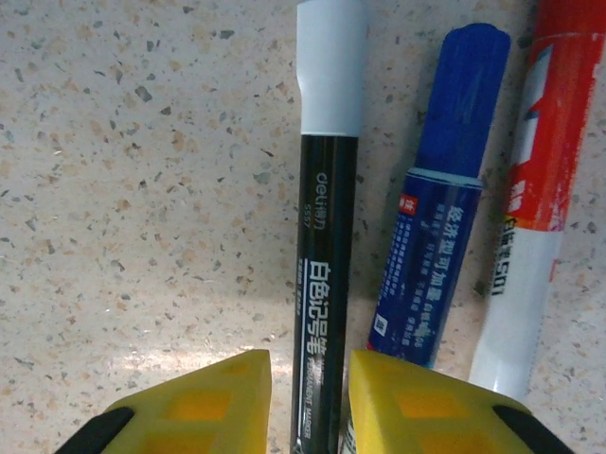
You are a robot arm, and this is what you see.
The along-axis distance from the fingertips to the blue pen located at 431,256 works out to 10 mm.
The along-axis distance from the fingertips to the black pen located at 322,285 works out to 12 mm.
The along-axis distance from the fingertips to the red pen located at 540,181 works out to 18 mm.
With the gripper as reference, the red pen located at 540,181 sits to the right.
The side-to-side move that centers the gripper on the blue pen located at 431,256 is 29 mm to the right.
